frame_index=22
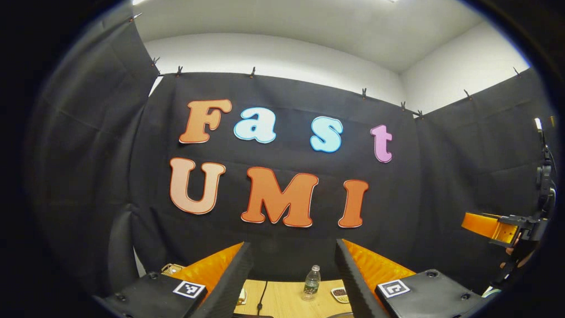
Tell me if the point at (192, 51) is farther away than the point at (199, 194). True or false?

true

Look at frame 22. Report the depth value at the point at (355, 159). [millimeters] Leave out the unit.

930

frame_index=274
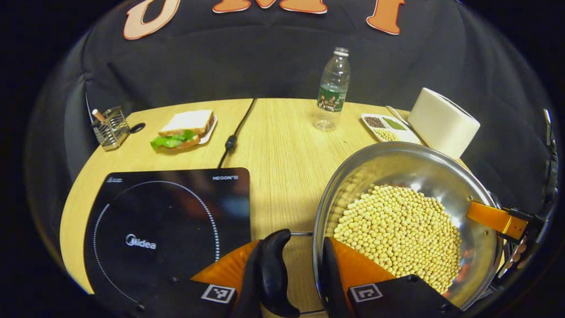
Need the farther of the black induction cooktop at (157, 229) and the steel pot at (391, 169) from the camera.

steel pot

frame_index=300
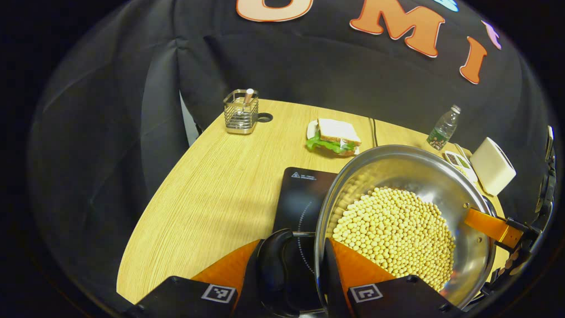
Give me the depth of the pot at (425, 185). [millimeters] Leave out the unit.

205

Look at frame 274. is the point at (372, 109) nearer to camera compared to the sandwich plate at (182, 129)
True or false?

false

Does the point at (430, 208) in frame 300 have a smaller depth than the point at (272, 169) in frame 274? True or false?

true

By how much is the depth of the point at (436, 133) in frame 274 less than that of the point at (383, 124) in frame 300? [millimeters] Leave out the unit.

271

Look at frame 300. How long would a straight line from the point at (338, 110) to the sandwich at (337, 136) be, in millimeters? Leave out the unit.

311

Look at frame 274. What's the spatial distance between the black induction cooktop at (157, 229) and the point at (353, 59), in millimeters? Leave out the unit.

693

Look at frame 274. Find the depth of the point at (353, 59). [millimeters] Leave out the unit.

479

